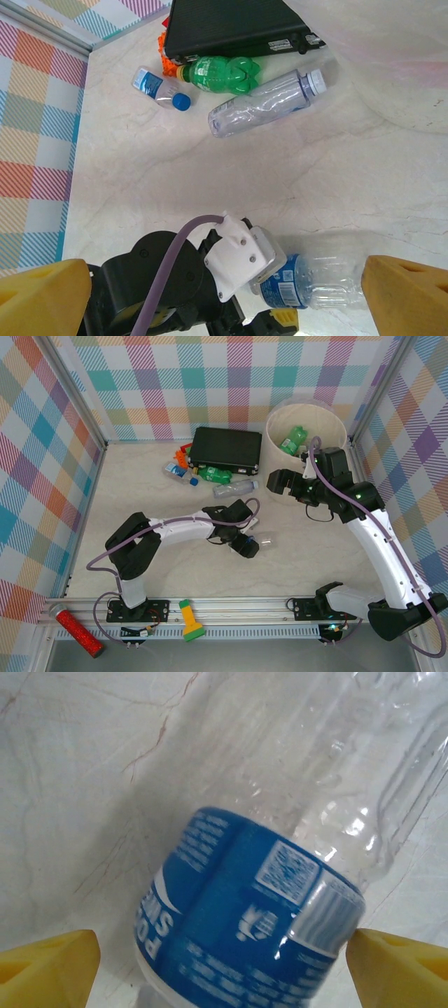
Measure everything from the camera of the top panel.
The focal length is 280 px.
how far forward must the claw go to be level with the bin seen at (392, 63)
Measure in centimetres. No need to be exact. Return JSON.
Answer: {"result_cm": 10}
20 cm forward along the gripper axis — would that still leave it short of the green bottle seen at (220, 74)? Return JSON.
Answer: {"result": true}
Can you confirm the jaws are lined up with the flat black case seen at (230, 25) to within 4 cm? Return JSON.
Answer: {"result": false}
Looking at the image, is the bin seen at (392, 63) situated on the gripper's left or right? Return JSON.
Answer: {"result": "right"}
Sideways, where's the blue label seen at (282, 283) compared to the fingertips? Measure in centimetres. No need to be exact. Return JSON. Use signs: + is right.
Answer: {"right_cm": 7}
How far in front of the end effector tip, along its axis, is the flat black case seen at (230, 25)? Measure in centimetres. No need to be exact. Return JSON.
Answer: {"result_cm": 41}
